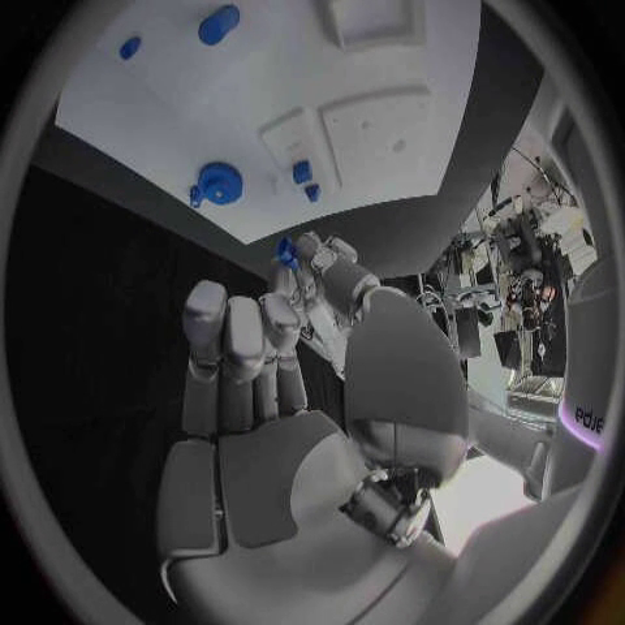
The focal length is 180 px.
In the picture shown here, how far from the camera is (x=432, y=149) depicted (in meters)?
0.151

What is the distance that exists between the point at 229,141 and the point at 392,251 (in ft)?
1.449

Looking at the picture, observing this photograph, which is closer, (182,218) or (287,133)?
(287,133)

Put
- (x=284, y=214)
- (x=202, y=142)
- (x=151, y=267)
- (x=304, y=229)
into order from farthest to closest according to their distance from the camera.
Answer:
(x=151, y=267), (x=304, y=229), (x=284, y=214), (x=202, y=142)

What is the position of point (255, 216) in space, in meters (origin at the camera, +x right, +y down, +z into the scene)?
(-0.093, -0.136, 0.287)

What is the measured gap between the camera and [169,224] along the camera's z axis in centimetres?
25.9

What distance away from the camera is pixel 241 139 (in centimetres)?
15.1

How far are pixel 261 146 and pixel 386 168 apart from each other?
16.2 cm

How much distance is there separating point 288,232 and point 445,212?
330 millimetres

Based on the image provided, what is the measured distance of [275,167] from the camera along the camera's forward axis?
7.65 inches

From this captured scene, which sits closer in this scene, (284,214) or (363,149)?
(363,149)

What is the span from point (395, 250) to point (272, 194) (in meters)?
0.356

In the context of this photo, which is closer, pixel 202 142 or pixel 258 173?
pixel 202 142

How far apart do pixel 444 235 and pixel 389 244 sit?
0.146 metres

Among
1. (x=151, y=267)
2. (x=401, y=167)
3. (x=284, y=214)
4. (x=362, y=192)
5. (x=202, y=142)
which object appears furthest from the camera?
(x=151, y=267)

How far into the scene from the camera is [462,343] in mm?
967

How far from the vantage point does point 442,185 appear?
20.7 cm

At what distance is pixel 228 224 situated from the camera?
0.965 feet

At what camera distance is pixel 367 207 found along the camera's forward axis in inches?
11.10

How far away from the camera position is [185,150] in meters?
0.142

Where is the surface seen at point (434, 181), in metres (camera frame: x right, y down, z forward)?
(0.196, -0.162, 0.200)

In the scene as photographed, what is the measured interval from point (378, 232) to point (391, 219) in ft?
0.159

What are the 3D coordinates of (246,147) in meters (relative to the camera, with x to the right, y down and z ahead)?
(-0.071, -0.153, 0.162)
